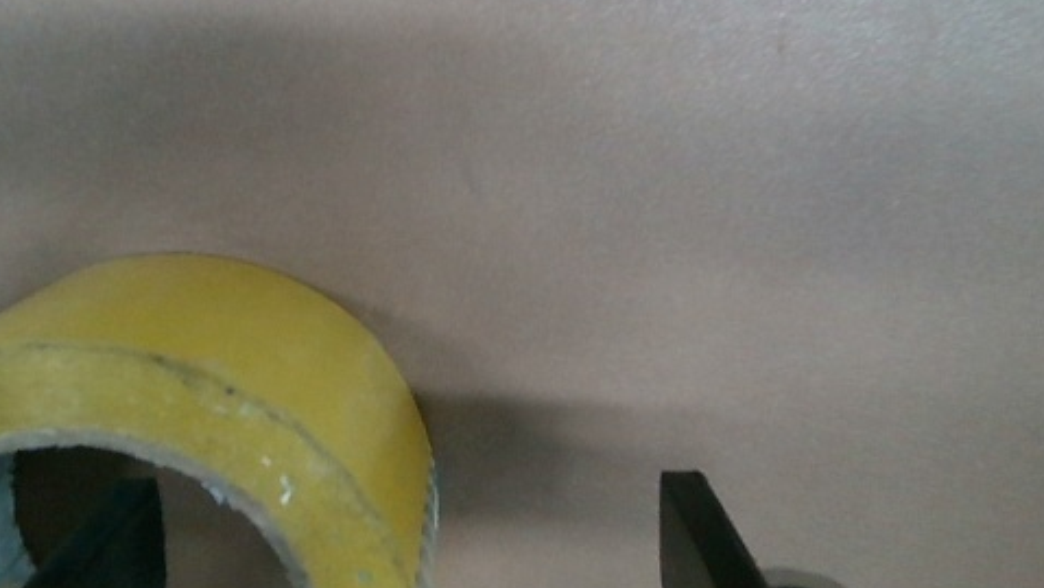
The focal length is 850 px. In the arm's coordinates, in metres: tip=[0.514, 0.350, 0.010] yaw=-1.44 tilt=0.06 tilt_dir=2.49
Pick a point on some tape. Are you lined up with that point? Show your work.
Tape: pixel (204, 366)
Where the gripper would land: (412, 490)
Gap right in the picture ≈ -0.026 m
Gap up in the picture ≈ 0.040 m
Picture right, in the arm's axes = (cos(yaw), sin(yaw)) = (cos(-1.44), sin(-1.44)) = (0.130, -0.991)
Picture up, in the arm's axes = (-sin(yaw), cos(yaw)) = (0.991, 0.130)
Move = gap right * picture right + gap up * picture up = -0.026 * (0.130, -0.991) + 0.040 * (0.991, 0.130) = (0.036, 0.031) m
New position = tip + move = (0.514, 0.350) + (0.036, 0.031) = (0.550, 0.381) m
Distance to move = sqrt(0.036^2 + 0.031^2) = 0.048 m
Lined up (within 0.02 m)? 0.048 >= 0.02, so no
